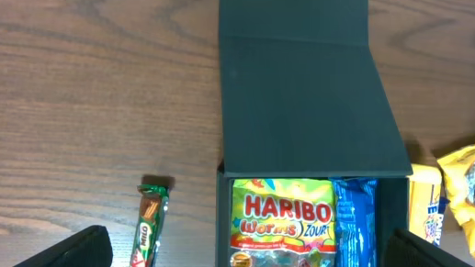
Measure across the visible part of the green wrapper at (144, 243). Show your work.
Physical size: about 2.6 cm
Opposite edges: (133, 242), (158, 246)
Apparent size = sqrt((158 - 133)^2 + (246 - 242)^2) = 25 px
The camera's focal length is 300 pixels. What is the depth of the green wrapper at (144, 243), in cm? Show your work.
Distance = focal length * physical size / apparent size = 300 * 2.6 / 25 = 31.2 cm
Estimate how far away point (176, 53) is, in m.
0.353
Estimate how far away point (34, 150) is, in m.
0.322
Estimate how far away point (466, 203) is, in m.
0.388
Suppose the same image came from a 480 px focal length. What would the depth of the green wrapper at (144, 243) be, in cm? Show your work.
Distance = focal length * physical size / apparent size = 480 * 2.6 / 25 = 49.9 cm
